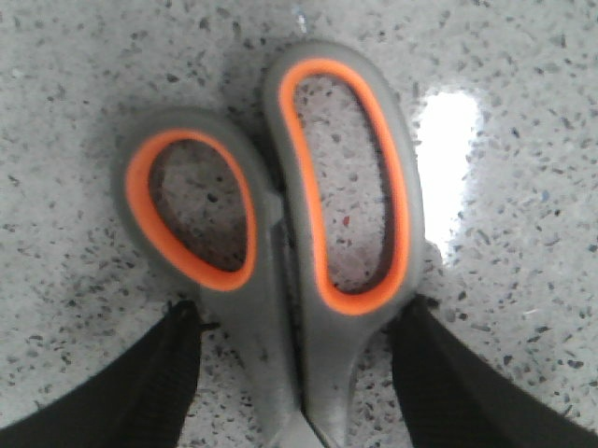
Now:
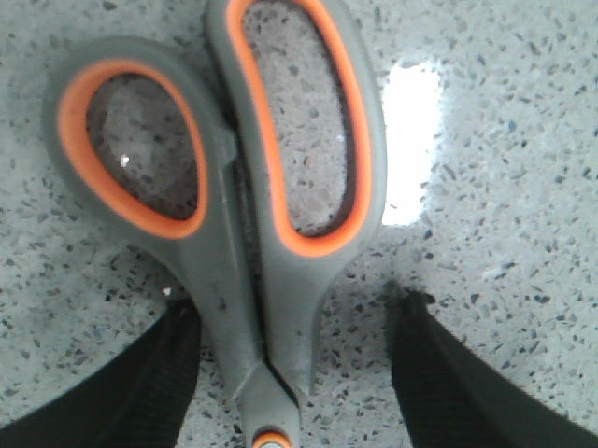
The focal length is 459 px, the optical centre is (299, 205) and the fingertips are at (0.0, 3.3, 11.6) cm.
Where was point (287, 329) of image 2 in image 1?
[324, 383]
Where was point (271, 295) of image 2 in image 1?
[310, 350]
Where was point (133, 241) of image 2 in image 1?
[184, 289]
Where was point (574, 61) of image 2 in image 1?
out of view
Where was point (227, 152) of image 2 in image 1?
[274, 214]
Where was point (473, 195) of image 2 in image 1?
[507, 260]
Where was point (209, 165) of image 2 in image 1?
[258, 226]
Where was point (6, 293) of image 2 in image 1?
[66, 331]
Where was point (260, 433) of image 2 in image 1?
out of view
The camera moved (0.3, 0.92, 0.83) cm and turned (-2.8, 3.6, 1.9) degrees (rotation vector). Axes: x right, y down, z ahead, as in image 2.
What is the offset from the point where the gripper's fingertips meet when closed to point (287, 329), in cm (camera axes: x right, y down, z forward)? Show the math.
Same point in image 1: (324, 383)
Lens distortion: small
With the camera's turn undone = (324, 383) rotated by (2.8, -3.6, -1.9) degrees = (300, 357)
Parallax in y = 357 - 329 = 28 px
Pixels from centre = 357 - 205 = 152 px
Depth = (focal length * move down - pixels from centre * move ahead) / parallax = (459 * 0.92 - 152 * 0.83) / 28 = (422.28 - 126.16) / 28 = 296.12 / 28 = 10.6 cm
Right of the camera = (x - centre x) * depth / focal length = (287 - 299) * 10.6 / 459 = -0.3 cm
Down from the camera = (y - centre y) * depth / focal length = (329 - 205) * 10.6 / 459 = 2.9 cm
Offset = (right, down, depth) - fingertips = (-0.3, 2.9, 10.6) - (0.0, 3.3, 11.6) = (-0.3, -0.4, -1.0) cm
If I closed now, would that point be between the fingertips? yes
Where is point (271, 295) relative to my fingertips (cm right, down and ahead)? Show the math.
Same point in image 1: (310, 350)
Lens distortion: small
With the camera's turn undone = (310, 350) rotated by (2.8, -3.6, -1.9) degrees = (286, 326)
Parallax in y = 326 - 295 = 31 px
Pixels from centre = 326 - 205 = 121 px
Depth = (focal length * move down - pixels from centre * move ahead) / parallax = (459 * 0.92 - 121 * 0.83) / 31 = (422.28 - 100.43) / 31 = 321.85 / 31 = 10.4 cm
Right of the camera = (x - centre x) * depth / focal length = (271 - 299) * 10.4 / 459 = -0.6 cm
Down from the camera = (y - centre y) * depth / focal length = (295 - 205) * 10.4 / 459 = 2.0 cm
Offset = (right, down, depth) - fingertips = (-0.6, 2.0, 10.4) - (0.0, 3.3, 11.6) = (-0.6, -1.3, -1.2) cm
If I closed now, would that point be between the fingertips? maybe
